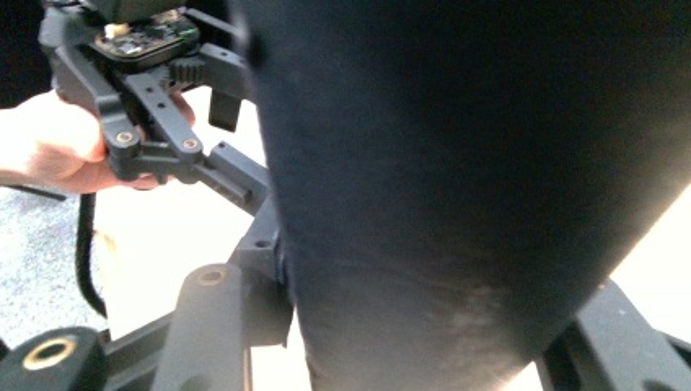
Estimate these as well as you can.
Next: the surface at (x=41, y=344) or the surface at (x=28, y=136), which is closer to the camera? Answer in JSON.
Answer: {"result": "surface at (x=41, y=344)"}
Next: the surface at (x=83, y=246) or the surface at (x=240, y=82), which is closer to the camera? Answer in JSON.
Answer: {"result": "surface at (x=240, y=82)"}
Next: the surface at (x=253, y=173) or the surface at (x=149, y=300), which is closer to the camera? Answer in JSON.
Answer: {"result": "surface at (x=253, y=173)"}
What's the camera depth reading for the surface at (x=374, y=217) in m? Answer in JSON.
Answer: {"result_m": 0.045}
